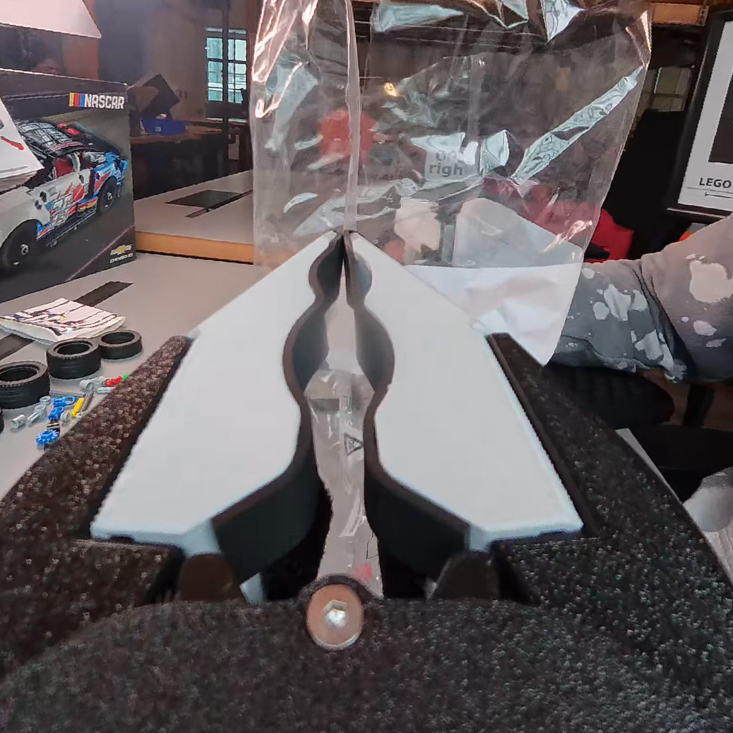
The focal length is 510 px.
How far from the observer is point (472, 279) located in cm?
16.1

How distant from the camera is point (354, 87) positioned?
0.442 feet

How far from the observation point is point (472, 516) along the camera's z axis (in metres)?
0.070

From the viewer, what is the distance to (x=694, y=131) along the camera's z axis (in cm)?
73.9

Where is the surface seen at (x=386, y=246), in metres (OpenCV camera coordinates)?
(0.006, -0.039, 0.153)

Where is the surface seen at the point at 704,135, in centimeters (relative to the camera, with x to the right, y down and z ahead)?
(51.0, -35.5, 73.0)

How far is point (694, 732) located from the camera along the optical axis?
0.050 m

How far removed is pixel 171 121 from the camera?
370.1 centimetres

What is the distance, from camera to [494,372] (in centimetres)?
8.9

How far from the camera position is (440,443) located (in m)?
0.078

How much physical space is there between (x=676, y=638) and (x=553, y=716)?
18mm

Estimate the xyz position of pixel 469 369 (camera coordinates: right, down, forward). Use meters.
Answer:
(0.018, -0.001, 0.090)

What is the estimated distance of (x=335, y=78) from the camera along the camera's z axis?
13.5 centimetres
